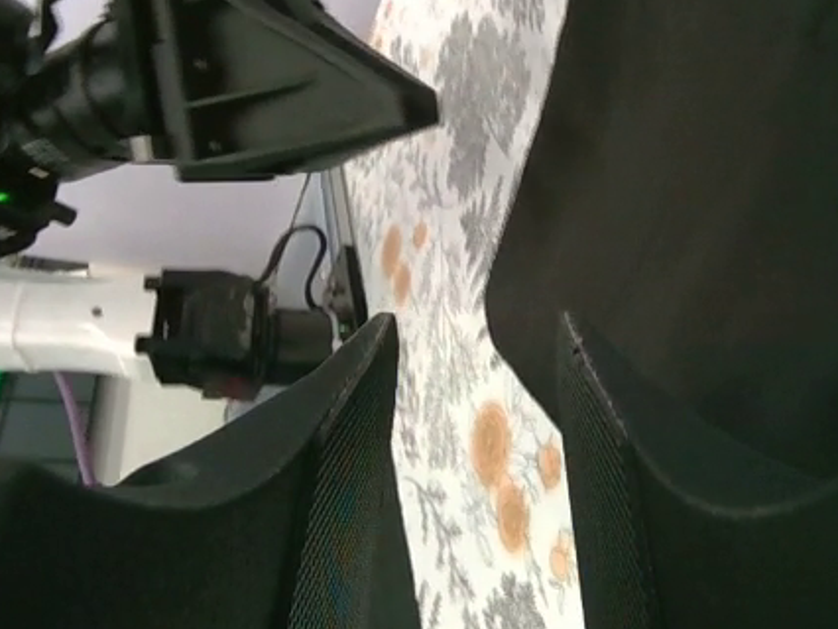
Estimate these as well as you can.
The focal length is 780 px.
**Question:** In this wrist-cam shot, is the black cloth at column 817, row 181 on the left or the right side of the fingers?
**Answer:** right

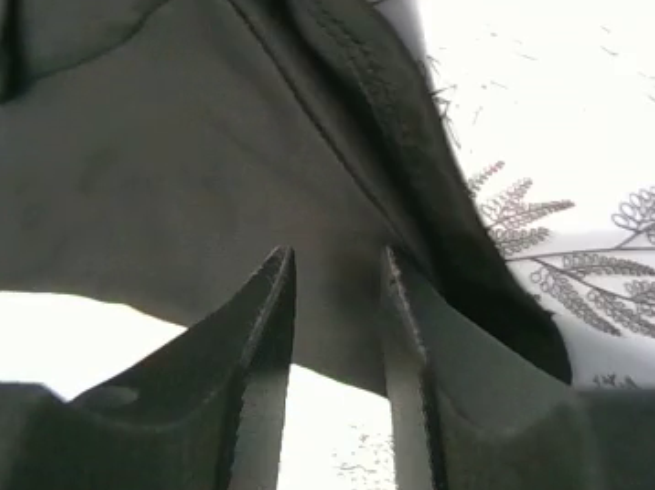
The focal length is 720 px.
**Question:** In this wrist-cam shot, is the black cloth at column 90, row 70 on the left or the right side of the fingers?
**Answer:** left

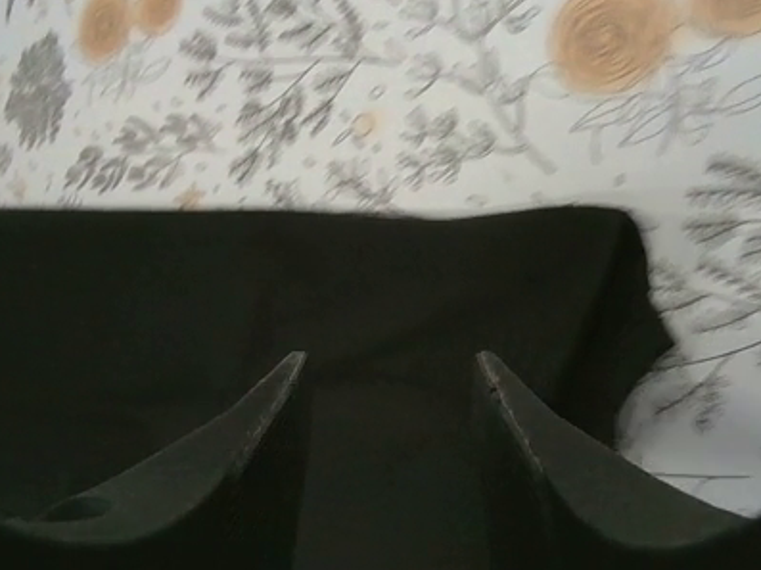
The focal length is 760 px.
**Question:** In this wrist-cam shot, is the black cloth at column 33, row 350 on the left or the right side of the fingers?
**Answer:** left

